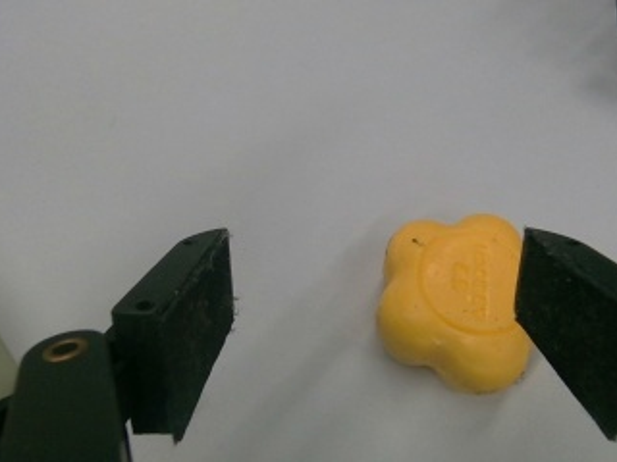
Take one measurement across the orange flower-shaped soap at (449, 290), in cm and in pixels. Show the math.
Actual span ≈ 5.9 cm
Edges: (443, 223), (459, 390)
Span in the image = √((459 - 443)² + (390 - 223)²) = 168 px
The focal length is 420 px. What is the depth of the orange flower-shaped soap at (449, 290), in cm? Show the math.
Depth = focal length × actual span / span in the image = 420 × 5.9 / 168 = 14.8 cm
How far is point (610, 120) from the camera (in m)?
0.231
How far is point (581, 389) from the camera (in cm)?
7.8
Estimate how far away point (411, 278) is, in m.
0.145
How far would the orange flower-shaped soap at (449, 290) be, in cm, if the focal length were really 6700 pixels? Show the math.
Depth = focal length × actual span / span in the image = 6700 × 5.9 / 168 = 235.3 cm
